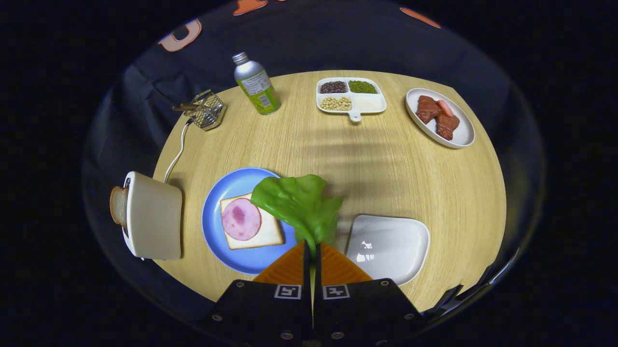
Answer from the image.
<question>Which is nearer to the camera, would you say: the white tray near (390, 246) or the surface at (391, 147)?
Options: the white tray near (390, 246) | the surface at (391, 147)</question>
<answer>the white tray near (390, 246)</answer>
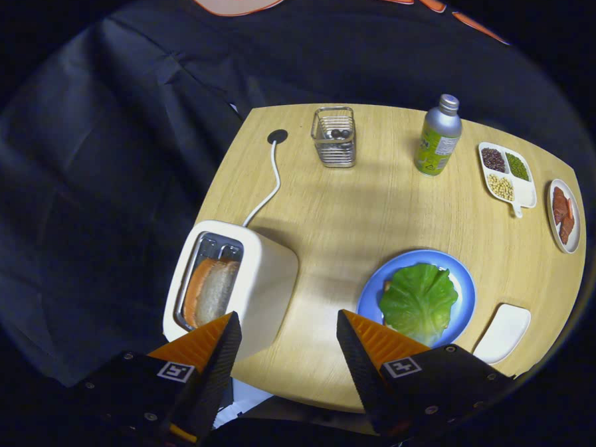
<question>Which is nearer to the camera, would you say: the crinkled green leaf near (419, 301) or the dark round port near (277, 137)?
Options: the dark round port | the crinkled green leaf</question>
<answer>the crinkled green leaf</answer>
